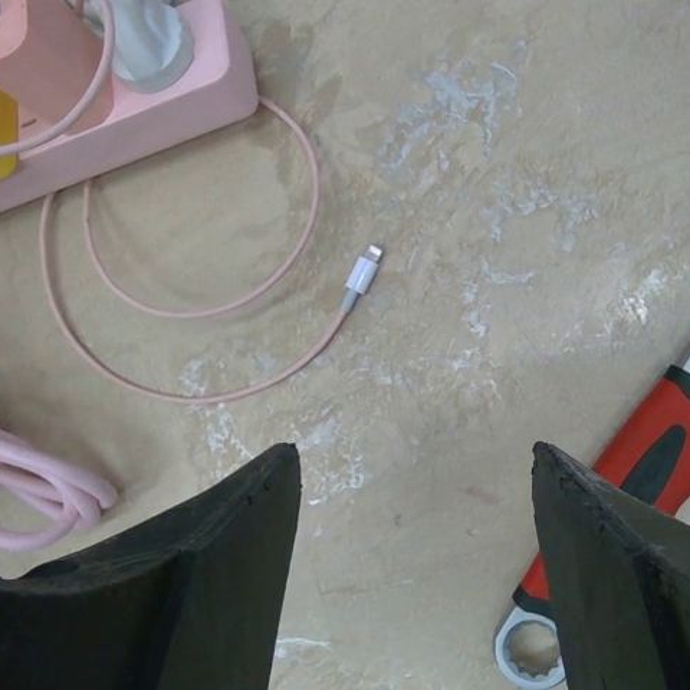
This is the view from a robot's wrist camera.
> Which direction, right or left from the camera's perspective, does the pink plug @ (x=32, y=51) travel if someone pushes it directly toward the pink power block @ (x=154, y=121)?
(1) left
(2) right
2
> To centre the pink plug @ (x=32, y=51) in view, should the wrist camera pan right or left?
(1) left
(2) right
1
> Which direction, left or right, would the pink power block @ (x=154, y=121) travel in this view if relocated farther from the gripper on the same side?
(1) left
(2) right
1
